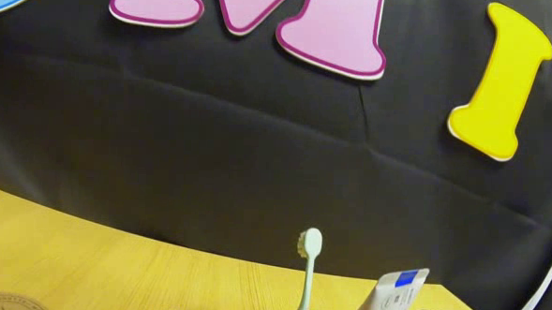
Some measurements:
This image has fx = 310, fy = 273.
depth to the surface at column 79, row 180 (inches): 14
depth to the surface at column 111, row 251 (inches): 13
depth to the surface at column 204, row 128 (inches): 14
